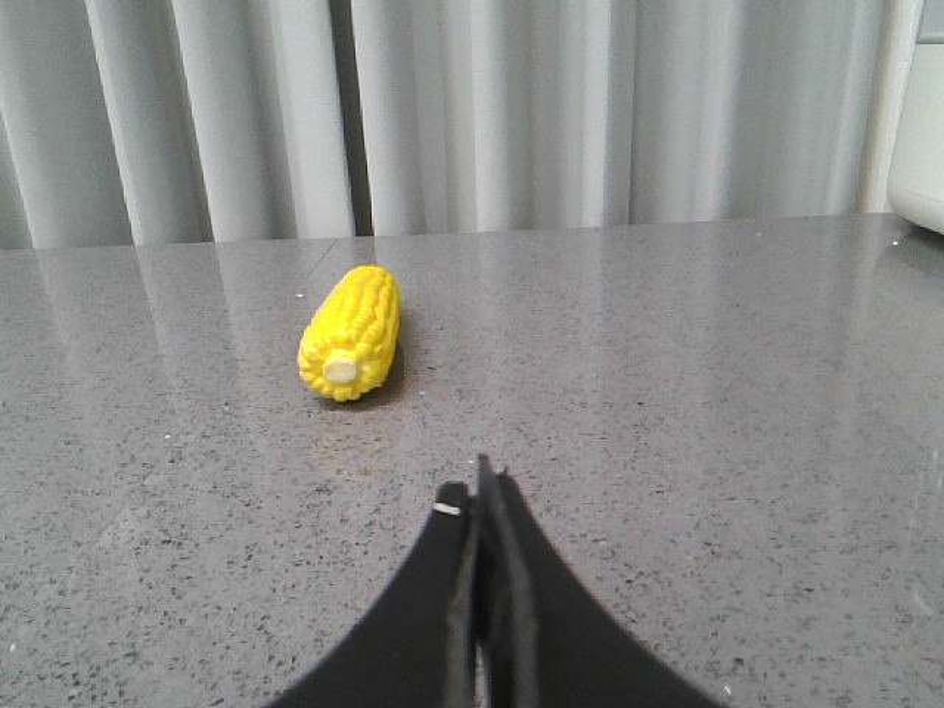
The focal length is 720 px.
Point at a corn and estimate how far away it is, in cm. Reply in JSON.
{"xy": [350, 334], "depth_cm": 37.8}
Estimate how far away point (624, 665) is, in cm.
6.6
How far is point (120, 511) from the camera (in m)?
0.309
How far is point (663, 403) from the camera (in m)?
0.377
